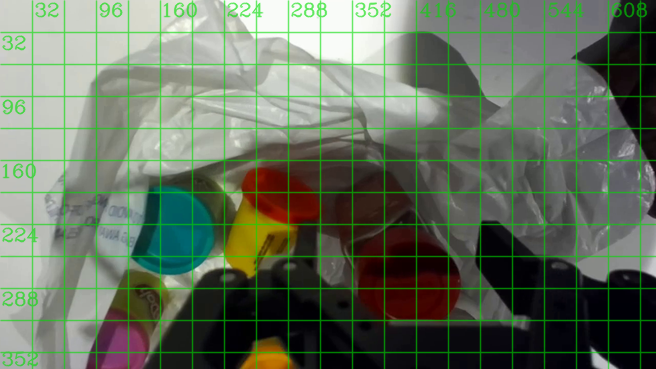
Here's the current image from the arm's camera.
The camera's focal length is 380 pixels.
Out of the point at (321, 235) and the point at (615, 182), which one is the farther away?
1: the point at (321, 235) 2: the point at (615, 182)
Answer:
1
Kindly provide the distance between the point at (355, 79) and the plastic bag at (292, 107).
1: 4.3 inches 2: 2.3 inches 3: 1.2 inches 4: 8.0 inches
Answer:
3
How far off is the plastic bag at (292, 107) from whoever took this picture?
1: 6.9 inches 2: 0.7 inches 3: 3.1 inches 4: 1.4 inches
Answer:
1
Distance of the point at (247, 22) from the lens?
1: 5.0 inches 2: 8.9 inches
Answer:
2
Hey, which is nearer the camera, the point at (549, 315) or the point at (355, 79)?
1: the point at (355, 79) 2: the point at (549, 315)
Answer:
2
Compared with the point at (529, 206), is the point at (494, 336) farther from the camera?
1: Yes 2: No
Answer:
2
